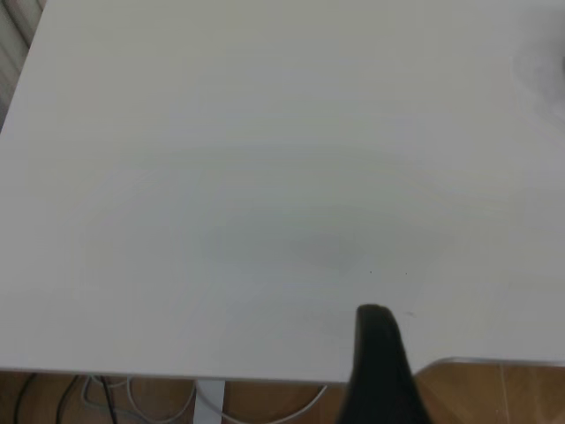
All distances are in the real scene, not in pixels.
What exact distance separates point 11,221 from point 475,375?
1.02 meters

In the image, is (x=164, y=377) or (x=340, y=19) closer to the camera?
(x=164, y=377)

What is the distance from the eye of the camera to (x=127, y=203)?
519 millimetres

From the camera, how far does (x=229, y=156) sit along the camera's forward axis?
54.0 cm

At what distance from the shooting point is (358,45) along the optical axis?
1.965 feet

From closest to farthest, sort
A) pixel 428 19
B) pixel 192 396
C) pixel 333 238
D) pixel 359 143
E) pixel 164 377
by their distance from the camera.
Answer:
pixel 164 377
pixel 333 238
pixel 359 143
pixel 428 19
pixel 192 396

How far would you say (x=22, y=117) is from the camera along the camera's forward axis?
22.27 inches

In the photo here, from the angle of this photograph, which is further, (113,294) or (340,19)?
(340,19)

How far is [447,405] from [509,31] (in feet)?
2.76

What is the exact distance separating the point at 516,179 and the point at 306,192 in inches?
7.89

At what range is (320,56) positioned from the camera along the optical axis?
0.59m

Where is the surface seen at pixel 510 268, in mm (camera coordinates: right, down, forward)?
(197, 44, 483)

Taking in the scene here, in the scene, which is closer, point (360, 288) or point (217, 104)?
point (360, 288)

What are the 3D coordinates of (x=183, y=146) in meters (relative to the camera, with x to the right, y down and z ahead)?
(-0.106, -0.073, 0.546)

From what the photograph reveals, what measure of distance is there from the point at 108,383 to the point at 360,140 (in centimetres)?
103.7

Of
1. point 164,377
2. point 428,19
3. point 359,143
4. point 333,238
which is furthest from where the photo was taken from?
point 428,19

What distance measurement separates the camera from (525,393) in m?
1.19

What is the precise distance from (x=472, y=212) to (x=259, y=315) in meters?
0.22

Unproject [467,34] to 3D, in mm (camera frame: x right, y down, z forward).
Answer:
(197, -203, 602)

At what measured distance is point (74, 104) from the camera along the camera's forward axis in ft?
1.87

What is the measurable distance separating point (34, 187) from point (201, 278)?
0.632 ft

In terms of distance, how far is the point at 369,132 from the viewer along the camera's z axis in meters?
0.55

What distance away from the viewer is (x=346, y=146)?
543mm
